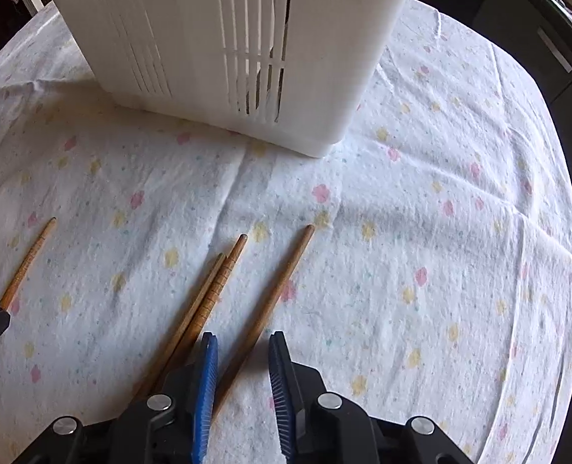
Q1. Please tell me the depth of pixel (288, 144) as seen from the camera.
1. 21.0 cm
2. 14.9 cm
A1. 2

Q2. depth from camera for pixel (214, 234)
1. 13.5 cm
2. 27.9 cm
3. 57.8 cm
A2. 1

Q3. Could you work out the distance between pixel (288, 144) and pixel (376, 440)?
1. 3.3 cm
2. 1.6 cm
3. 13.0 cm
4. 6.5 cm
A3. 3

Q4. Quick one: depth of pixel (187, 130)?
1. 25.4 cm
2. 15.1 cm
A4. 2

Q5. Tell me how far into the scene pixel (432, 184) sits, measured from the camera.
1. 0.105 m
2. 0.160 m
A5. 2

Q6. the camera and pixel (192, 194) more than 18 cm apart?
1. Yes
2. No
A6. 2

